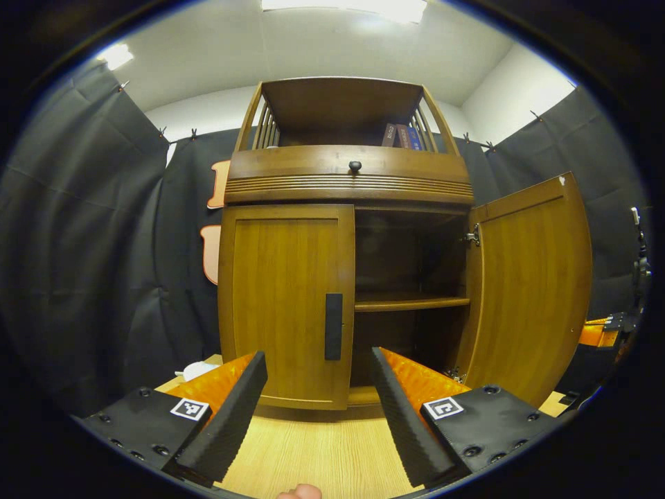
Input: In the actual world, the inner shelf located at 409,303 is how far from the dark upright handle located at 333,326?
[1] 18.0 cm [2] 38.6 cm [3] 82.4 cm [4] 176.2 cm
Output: [1]
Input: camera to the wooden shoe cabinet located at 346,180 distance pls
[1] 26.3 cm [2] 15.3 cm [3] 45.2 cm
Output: [3]
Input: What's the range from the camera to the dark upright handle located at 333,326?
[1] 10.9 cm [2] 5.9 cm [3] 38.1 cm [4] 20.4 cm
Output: [3]
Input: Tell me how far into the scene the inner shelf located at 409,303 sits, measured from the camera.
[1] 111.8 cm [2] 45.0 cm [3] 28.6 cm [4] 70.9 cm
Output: [2]
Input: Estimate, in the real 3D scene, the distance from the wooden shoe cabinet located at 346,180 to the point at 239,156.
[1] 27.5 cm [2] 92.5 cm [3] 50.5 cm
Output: [1]
